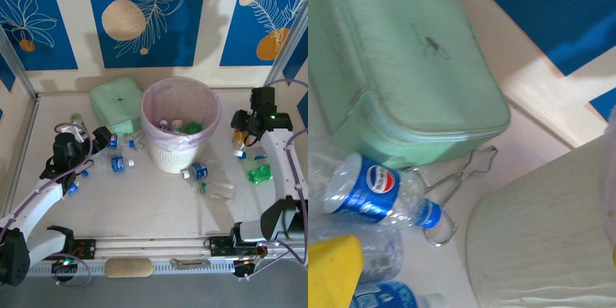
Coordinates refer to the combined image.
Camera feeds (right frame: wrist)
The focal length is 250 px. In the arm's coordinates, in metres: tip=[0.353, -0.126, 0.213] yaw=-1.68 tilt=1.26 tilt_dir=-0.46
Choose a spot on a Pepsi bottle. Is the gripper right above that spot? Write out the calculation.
Pepsi bottle: pixel (373, 189)
Going straight down, the gripper lands at: (310, 299)
Offset right in the image ~ 0.002 m
Offset up in the image ~ 0.079 m
Image right, in the arm's axes = (cos(yaw), sin(yaw)) = (cos(-1.68), sin(-1.68)) = (-0.109, -0.994)
Image up, in the arm's axes = (-sin(yaw), cos(yaw)) = (0.994, -0.109)
Move = offset right * image right + offset up * image up = 0.002 * (-0.109, -0.994) + 0.079 * (0.994, -0.109) = (0.078, -0.011) m
Target = tip + move = (0.353, -0.126) + (0.078, -0.011) = (0.431, -0.137) m
Distance to move = sqrt(0.078**2 + (-0.011)**2) = 0.079 m
Lined up (within 0.02 m)? 0.079 >= 0.02, so no
